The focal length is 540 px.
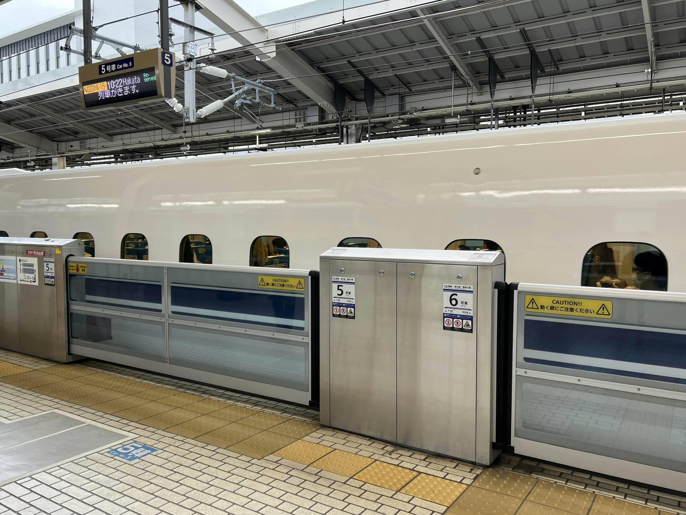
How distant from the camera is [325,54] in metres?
12.6

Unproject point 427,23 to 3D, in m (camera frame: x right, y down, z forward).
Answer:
(1.57, -4.34, 10.05)

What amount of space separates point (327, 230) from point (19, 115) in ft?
68.2

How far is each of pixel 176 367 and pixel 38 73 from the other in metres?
19.2

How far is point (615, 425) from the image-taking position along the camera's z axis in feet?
11.3

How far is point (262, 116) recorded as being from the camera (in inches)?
655

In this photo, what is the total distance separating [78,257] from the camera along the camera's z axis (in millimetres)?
6760

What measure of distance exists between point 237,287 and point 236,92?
8051 mm

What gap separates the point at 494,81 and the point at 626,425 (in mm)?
9316

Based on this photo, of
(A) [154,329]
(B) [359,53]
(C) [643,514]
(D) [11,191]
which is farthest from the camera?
(B) [359,53]

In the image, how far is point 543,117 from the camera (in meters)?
11.3

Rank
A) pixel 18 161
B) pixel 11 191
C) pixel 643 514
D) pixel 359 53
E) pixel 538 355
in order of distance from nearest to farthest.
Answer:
pixel 643 514 → pixel 538 355 → pixel 11 191 → pixel 359 53 → pixel 18 161

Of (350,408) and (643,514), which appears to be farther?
(350,408)

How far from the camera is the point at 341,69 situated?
13038mm

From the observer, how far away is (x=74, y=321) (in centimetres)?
674

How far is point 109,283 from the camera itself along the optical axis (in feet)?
21.0

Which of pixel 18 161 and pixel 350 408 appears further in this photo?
pixel 18 161

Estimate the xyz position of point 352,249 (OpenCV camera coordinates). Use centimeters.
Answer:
(8, -6, 444)

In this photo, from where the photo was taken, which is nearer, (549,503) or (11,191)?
(549,503)

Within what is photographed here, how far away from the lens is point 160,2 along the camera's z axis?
7329 millimetres

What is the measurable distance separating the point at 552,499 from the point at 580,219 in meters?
2.52

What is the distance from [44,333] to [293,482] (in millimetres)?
4820

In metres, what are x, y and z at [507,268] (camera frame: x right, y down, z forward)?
(1.57, 0.11, 5.20)
